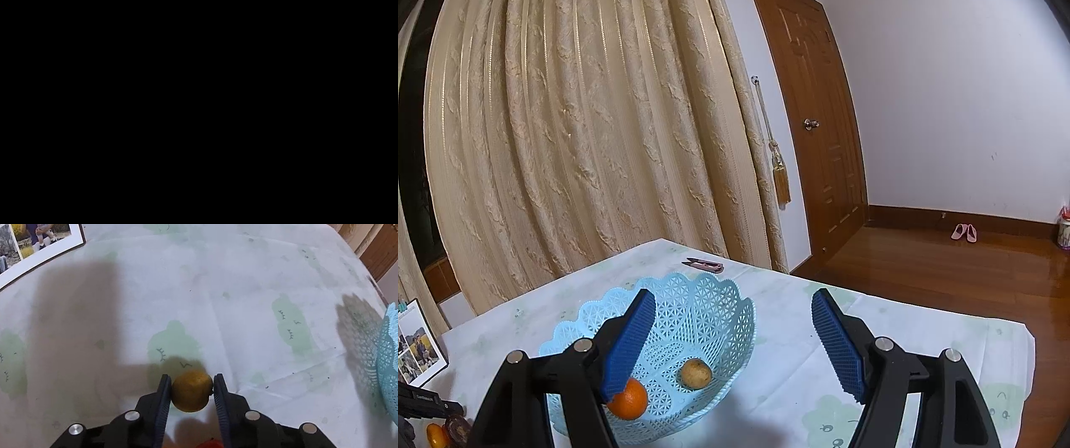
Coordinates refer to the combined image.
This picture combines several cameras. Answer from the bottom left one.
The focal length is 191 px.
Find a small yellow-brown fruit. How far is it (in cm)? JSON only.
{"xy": [191, 390], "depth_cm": 10.8}
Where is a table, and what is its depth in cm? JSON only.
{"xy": [225, 266], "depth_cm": 19.4}
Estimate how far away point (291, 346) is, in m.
0.160
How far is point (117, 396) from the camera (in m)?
0.119
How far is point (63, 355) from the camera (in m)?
0.124
